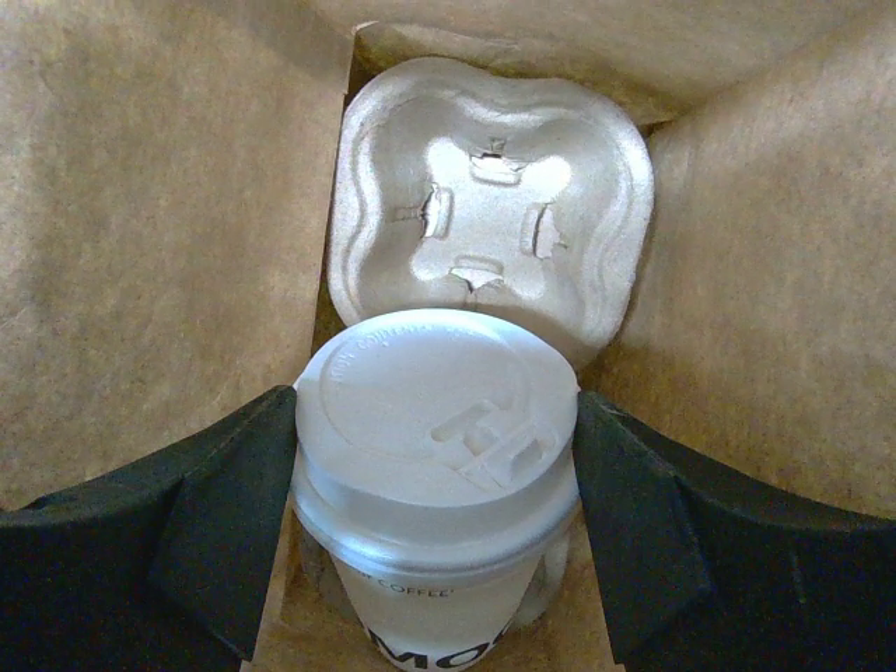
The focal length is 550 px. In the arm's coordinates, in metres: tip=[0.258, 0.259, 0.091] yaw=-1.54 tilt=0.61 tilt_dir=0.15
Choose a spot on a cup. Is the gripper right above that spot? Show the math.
Cup: at (436, 422)
Where the gripper would land: (434, 403)
Offset right in the picture ~ 0.001 m
Offset up in the picture ~ 0.001 m
Picture right, in the arm's axes = (cos(yaw), sin(yaw)) = (cos(-1.54), sin(-1.54)) = (0.031, -1.000)
Picture up, in the arm's axes = (-sin(yaw), cos(yaw)) = (1.000, 0.031)
Move = offset right * picture right + offset up * picture up = 0.001 * (0.031, -1.000) + 0.001 * (1.000, 0.031) = (0.001, -0.001) m
Target = tip + move = (0.258, 0.259) + (0.001, -0.001) = (0.259, 0.258) m
Length of the move = sqrt(0.001**2 + (-0.001)**2) = 0.001 m
Lined up (within 0.02 m)? 0.001 < 0.02, so yes
